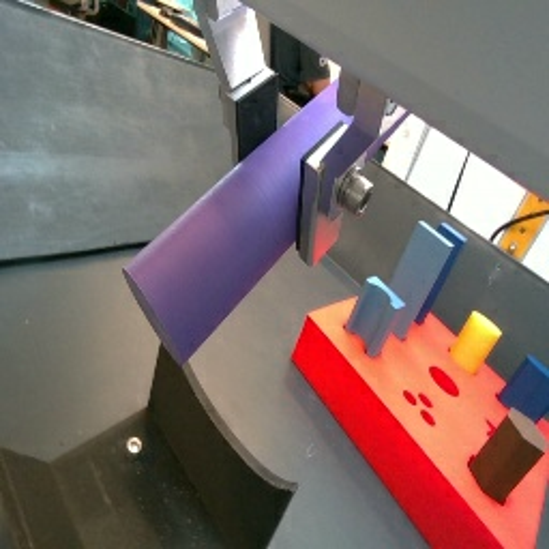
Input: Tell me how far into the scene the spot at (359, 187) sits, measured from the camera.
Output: It's about 10.9 cm away.
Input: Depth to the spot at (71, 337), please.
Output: 28.4 cm or so.
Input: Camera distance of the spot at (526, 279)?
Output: That's 46.6 cm.
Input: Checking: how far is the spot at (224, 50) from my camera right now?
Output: About 11.9 cm.
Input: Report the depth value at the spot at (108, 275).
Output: About 35.4 cm from the camera.
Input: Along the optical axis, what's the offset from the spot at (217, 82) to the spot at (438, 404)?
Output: Looks like -21.9 cm.
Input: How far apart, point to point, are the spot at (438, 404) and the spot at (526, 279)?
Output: I'd say 24.9 cm.
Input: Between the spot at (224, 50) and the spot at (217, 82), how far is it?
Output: It comes to 47.7 cm.
